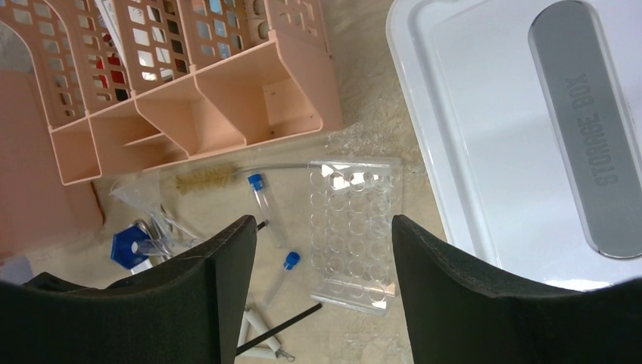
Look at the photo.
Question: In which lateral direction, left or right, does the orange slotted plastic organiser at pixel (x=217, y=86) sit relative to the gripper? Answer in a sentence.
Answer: With respect to the fingers, the orange slotted plastic organiser at pixel (x=217, y=86) is located on the left.

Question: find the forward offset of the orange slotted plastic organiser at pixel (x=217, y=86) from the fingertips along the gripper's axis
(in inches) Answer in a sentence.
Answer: Measured along the approach axis, the fingertips are short of the orange slotted plastic organiser at pixel (x=217, y=86) by 6.2 inches.

